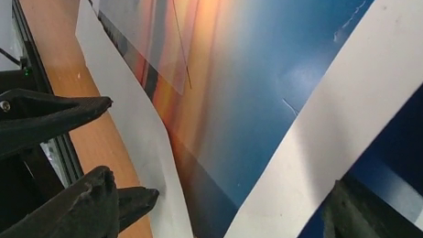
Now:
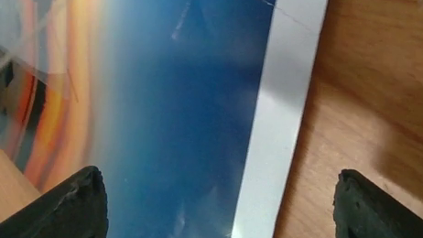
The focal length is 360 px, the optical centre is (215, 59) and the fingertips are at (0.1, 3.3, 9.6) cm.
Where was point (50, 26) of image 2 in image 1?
[172, 2]
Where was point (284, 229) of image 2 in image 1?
out of view
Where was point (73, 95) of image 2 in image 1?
[188, 83]
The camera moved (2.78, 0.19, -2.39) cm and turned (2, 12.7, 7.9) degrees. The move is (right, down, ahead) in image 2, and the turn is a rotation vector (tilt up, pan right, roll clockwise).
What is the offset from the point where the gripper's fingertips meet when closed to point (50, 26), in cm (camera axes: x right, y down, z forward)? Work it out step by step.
In image 1: (172, 2)
Lens distortion: small
Corrected for the turn = (172, 2) rotated by (-2, -12.7, -7.9) degrees = (81, 24)
Parallax in x = 81 - 50 = 31 px
Pixels from centre = 81 - 215 = -134 px
Depth = (focal length · move right - pixels from centre · move ahead) / parallax = (360 · 2.78 - (-134) · (-2.39)) / 31 = (1000.8 - 320.26) / 31 = 680.54 / 31 = 22.0 cm
Right of the camera = (x - centre x) · depth / focal length = (50 - 215) · 22.0 / 360 = -10.1 cm
Down from the camera = (y - centre y) · depth / focal length = (26 - 59) · 22.0 / 360 = -2.0 cm
From the fingertips = (right, down, depth) - fingertips = (-10.1, -2.0, 22.0) - (0.1, 3.3, 9.6) = (-10.2, -5.3, 12.4) cm
Would the fingertips close on that exact spot? no
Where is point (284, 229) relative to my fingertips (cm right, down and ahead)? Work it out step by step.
In image 1: out of view, so can't triangulate
Depth by eye ≈ 12.4 cm
Right of the camera = (x - centre x) · depth / focal length = (284 - 215) · 12.4 / 360 = 2.4 cm
Down from the camera = (y - centre y) · depth / focal length = (229 - 59) · 12.4 / 360 = 5.9 cm
From the fingertips = (right, down, depth) - fingertips = (2.4, 5.9, 12.4) - (0.1, 3.3, 9.6) = (2.3, 2.6, 2.8) cm
Would the fingertips close on that exact spot? no
